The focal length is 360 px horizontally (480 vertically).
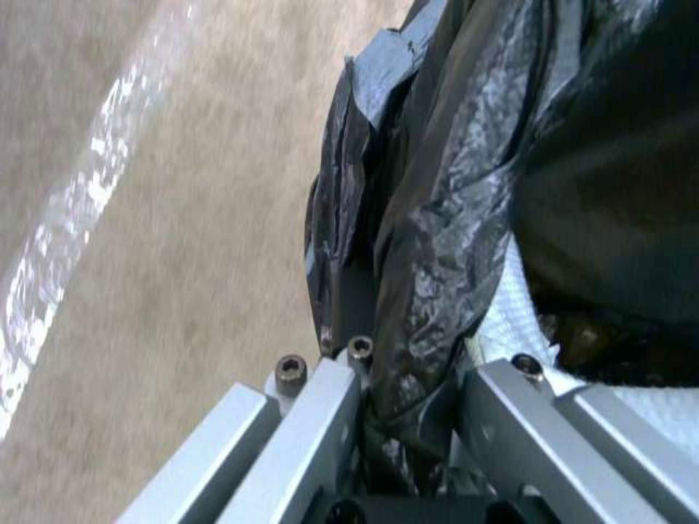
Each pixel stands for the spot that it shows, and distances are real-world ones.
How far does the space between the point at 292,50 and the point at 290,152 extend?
114mm

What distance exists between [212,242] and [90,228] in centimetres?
11.8

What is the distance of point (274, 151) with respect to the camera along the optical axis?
453 millimetres

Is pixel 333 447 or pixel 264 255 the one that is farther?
pixel 264 255

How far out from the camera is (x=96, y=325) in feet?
1.150

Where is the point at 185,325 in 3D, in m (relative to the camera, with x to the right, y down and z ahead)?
(-0.177, 0.052, 0.382)

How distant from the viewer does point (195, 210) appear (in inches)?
15.91

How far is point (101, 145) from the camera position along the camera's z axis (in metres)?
0.376

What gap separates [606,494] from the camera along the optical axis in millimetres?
68

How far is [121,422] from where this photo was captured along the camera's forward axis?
346 millimetres

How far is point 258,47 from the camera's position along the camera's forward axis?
467mm

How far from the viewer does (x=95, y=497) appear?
32.9 centimetres

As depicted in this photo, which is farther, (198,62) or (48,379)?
(198,62)

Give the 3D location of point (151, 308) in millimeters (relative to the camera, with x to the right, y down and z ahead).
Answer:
(-208, 37, 372)

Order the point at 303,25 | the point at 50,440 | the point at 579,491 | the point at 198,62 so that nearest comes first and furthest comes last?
the point at 579,491, the point at 50,440, the point at 198,62, the point at 303,25

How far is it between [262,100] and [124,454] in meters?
0.335

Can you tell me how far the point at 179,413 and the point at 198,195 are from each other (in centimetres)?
18.0

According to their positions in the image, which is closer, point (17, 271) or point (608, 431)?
point (608, 431)

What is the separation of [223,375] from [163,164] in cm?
18.9

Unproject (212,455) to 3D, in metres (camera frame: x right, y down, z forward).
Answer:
(-0.029, 0.031, 0.076)

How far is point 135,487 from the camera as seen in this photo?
34.4 centimetres

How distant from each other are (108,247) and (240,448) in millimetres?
363

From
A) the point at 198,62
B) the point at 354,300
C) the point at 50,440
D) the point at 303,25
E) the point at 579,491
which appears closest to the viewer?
the point at 579,491
